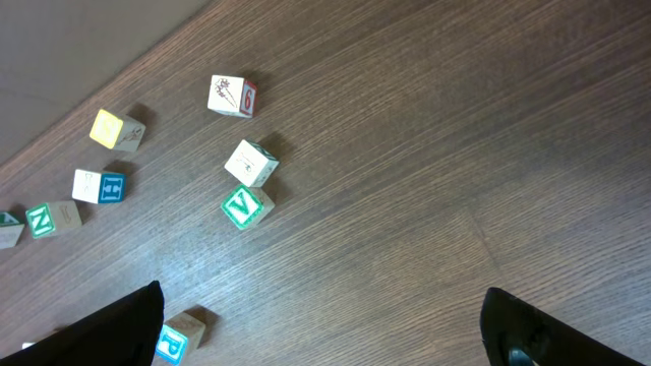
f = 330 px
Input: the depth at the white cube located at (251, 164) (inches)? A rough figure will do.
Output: 11 in.
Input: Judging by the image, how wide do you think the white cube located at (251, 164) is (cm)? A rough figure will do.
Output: 4 cm.
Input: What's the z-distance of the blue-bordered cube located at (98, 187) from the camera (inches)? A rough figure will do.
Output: 12 in.
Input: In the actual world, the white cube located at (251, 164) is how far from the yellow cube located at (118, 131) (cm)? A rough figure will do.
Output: 14 cm.
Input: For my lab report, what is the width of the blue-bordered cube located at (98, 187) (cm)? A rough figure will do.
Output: 3 cm.
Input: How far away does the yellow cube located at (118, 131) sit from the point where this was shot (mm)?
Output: 304 mm.
